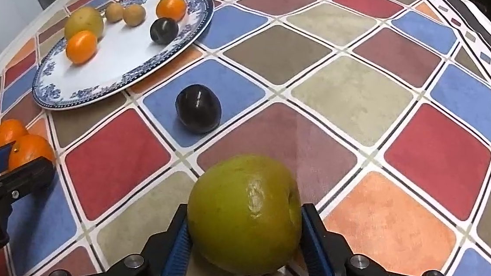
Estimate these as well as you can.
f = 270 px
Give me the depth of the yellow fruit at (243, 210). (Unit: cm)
8.7
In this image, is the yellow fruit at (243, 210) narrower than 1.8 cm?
No.
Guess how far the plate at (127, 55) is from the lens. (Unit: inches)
9.2
